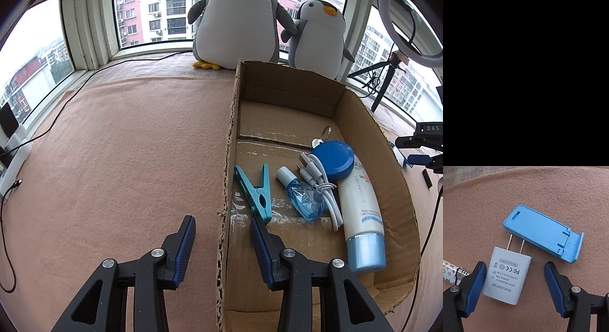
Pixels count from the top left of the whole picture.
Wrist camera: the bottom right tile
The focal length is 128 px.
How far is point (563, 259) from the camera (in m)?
0.108
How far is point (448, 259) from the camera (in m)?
0.141
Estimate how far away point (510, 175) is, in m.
0.158
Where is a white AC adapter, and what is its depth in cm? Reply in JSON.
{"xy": [507, 275], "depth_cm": 10.7}
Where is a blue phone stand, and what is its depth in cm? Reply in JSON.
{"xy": [543, 235], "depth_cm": 11.8}
